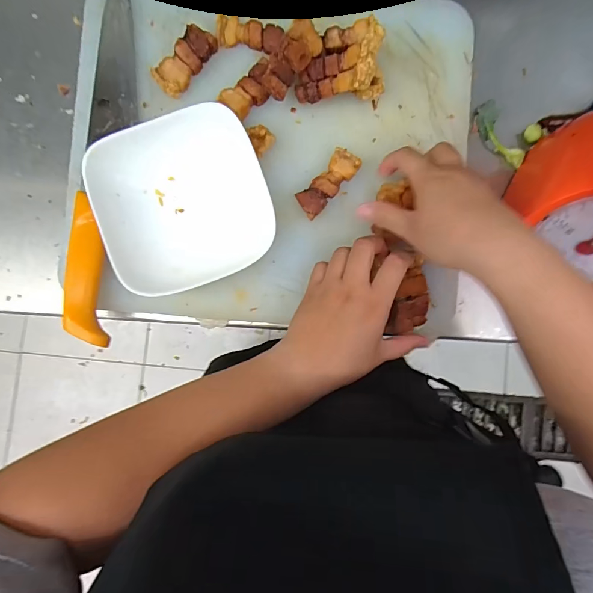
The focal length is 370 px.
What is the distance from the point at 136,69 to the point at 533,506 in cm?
45.6

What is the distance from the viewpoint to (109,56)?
0.360 meters

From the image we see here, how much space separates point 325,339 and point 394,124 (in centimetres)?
23.4

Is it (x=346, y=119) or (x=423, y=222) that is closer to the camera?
(x=423, y=222)

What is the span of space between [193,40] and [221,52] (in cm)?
2.8

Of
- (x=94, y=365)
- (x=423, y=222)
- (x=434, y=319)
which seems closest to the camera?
(x=423, y=222)

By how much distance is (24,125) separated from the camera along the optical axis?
387 mm

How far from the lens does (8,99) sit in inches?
15.23

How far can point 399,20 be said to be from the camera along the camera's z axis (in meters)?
0.377

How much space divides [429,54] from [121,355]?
116.8 centimetres

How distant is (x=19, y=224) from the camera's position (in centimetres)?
38.3

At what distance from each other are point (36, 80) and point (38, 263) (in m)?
0.195

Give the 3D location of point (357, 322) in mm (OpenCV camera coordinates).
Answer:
(49, 20, 293)

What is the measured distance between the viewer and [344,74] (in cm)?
33.3

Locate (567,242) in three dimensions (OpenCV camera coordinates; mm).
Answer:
(253, -51, 344)

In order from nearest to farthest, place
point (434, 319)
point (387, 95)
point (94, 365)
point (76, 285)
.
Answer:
point (76, 285)
point (387, 95)
point (434, 319)
point (94, 365)

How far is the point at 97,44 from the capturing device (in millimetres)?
360

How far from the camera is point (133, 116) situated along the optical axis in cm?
36.2

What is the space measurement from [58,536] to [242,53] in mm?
414

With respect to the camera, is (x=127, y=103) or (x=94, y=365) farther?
(x=94, y=365)

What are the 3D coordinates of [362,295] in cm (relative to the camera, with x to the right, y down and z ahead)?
(5.4, -0.1, 29.8)

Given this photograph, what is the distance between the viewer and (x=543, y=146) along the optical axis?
0.378 m

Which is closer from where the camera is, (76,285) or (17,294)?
(76,285)
